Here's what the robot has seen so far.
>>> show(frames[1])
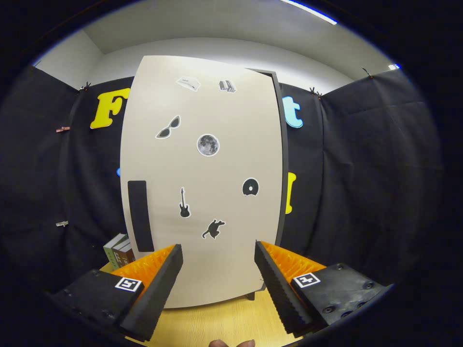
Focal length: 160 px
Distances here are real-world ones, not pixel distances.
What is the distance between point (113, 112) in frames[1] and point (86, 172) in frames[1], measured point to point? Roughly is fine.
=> 442 mm.
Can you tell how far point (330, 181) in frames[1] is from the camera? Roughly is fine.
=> 1036 mm.
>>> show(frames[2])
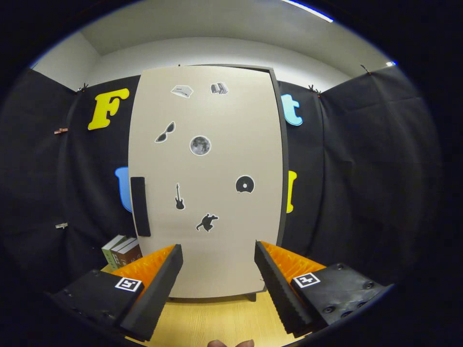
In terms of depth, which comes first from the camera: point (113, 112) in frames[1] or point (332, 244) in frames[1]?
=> Point (113, 112) in frames[1].
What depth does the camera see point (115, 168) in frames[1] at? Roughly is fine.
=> 697 mm.
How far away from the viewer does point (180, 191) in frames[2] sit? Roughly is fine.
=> 294 mm.
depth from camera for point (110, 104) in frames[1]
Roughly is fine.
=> 680 mm.
